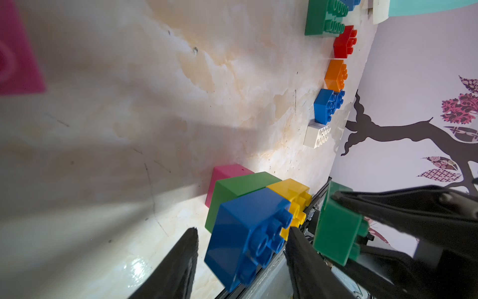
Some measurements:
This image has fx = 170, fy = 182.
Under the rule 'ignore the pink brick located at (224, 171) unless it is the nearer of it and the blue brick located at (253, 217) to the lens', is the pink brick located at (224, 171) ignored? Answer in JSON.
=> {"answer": "yes"}
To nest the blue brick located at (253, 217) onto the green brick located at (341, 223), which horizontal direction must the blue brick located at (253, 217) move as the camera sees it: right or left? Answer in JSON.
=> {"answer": "right"}
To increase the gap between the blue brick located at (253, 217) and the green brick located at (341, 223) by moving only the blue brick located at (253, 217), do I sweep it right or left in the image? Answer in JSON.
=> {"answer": "left"}
